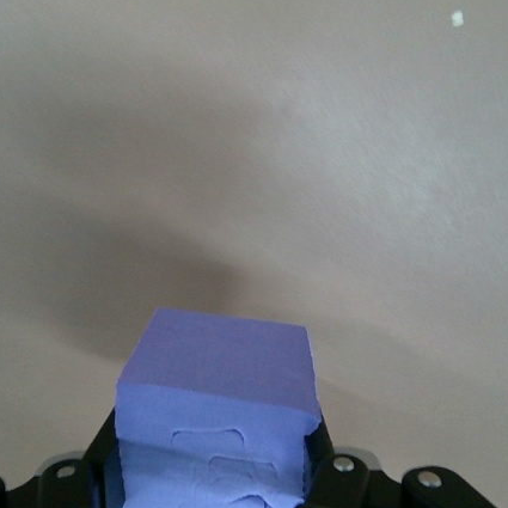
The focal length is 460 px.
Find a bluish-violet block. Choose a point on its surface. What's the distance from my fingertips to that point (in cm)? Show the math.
Where the fingertips would meet: pixel (216, 422), depth ~ 16.4 cm
Bluish-violet block: pixel (218, 408), depth ~ 12.3 cm
Ahead = object depth - fingertip depth = 12.3 - 16.4 = -4.1 cm
Right of the fingertips ~ 0.3 cm
Down from the fingertips ~ -1.9 cm
Distance = sqrt(ahead**2 + right**2 + down**2) = sqrt((-4.1)**2 + 0.3**2 + (-1.9)**2) = 4.5 cm
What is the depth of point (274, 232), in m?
0.236
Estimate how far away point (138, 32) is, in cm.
21.2
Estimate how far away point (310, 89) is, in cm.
21.8
